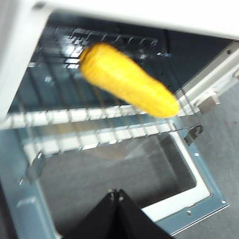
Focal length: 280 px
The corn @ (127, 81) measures 4 cm across.
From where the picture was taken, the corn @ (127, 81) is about 30 cm away.
